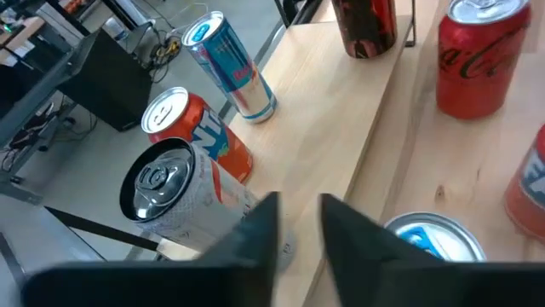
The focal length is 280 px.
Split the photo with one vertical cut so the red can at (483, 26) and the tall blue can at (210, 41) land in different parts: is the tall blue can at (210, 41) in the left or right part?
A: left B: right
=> A
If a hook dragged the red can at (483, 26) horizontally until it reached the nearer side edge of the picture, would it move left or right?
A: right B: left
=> A
